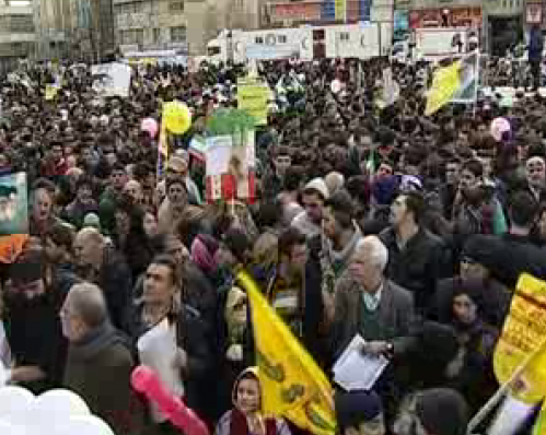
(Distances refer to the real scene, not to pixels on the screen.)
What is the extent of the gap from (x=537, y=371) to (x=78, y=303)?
1.65 meters

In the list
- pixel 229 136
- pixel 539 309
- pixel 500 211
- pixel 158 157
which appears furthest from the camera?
pixel 158 157

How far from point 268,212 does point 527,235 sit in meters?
1.74

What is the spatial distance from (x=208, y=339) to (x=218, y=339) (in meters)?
0.13

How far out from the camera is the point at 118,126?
12.6 metres

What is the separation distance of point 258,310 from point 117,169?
4.84 metres

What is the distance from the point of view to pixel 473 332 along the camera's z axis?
12.8 feet

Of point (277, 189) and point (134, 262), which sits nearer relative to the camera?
point (134, 262)

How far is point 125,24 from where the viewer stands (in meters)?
25.7

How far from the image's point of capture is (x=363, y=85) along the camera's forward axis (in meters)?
20.2

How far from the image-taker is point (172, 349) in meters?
3.92

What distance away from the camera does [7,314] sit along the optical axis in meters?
4.49

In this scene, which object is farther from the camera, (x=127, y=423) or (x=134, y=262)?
(x=134, y=262)

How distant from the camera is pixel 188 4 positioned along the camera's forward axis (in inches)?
1164

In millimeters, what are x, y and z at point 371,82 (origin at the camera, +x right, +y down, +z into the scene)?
(2010, -2758, 20653)

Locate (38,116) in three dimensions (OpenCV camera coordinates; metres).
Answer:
(-3.63, -1.57, 15.74)

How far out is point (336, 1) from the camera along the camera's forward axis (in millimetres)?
24448

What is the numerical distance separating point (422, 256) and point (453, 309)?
103 cm

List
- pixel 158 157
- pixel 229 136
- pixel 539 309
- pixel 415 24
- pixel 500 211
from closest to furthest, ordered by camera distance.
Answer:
pixel 539 309
pixel 500 211
pixel 229 136
pixel 158 157
pixel 415 24

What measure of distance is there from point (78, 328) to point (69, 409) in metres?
0.83

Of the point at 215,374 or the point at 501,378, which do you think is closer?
the point at 501,378

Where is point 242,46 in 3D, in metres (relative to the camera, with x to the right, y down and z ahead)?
(-0.77, -4.32, 25.60)

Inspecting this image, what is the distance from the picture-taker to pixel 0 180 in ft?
19.2
